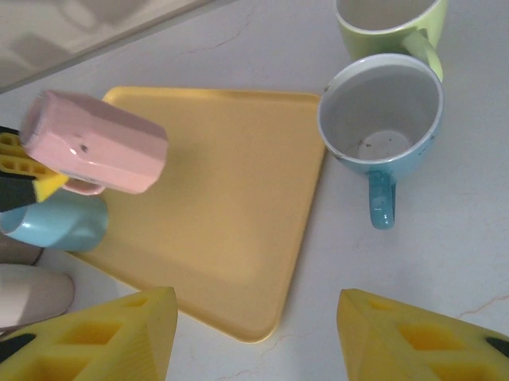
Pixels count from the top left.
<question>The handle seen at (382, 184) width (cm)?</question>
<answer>about 1.7 cm</answer>
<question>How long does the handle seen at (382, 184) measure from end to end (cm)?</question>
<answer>about 4.0 cm</answer>
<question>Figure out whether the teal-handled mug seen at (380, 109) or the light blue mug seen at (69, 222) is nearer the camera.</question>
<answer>the teal-handled mug</answer>
